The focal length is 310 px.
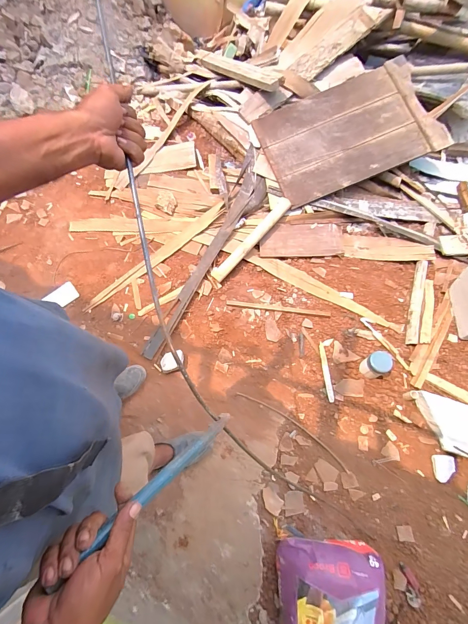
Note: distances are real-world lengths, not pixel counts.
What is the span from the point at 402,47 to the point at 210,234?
195.6 centimetres

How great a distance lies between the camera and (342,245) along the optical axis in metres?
1.605

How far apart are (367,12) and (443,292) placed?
1.507 m

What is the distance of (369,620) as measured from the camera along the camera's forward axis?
90.9 centimetres

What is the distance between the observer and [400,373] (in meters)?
1.355

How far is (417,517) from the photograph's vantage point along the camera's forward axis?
1.178 meters

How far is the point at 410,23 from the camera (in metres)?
1.698

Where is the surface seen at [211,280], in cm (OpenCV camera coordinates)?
(-10.6, -15.2, 148.4)

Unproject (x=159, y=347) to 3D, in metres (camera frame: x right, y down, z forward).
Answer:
(-0.327, 0.156, 1.353)

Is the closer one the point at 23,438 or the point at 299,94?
the point at 23,438

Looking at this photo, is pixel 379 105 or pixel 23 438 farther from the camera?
pixel 379 105

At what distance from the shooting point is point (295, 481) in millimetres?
1199

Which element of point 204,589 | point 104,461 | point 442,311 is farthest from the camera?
point 442,311

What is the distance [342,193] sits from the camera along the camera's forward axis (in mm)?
1619

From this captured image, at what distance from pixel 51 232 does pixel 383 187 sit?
1766 millimetres

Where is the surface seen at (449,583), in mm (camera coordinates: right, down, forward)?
(769, 970, 1107)

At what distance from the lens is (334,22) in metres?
1.660

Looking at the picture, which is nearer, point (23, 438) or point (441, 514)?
point (23, 438)

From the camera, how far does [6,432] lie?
0.227m

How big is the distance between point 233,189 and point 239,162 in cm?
17.1

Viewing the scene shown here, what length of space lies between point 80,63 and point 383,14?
1.837 metres

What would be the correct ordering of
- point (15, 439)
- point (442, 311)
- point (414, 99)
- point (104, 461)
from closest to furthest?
point (15, 439) < point (104, 461) < point (442, 311) < point (414, 99)

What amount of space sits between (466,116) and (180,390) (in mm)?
1994
